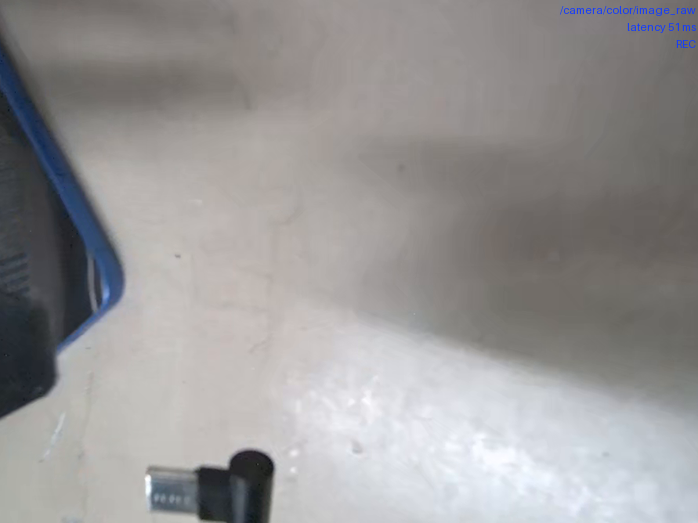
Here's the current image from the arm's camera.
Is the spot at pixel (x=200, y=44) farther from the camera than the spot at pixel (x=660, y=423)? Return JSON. {"value": true}
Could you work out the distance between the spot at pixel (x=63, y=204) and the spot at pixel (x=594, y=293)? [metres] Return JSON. {"value_m": 0.155}
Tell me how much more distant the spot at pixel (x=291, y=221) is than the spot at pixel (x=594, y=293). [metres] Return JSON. {"value_m": 0.023}
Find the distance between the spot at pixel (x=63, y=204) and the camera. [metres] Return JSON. {"value_m": 0.166}
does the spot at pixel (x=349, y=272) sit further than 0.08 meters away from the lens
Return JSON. {"value": true}
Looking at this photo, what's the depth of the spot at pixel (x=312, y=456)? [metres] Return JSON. {"value_m": 0.153}
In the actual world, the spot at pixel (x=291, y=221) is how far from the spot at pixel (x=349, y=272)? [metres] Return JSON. {"value_m": 0.020}
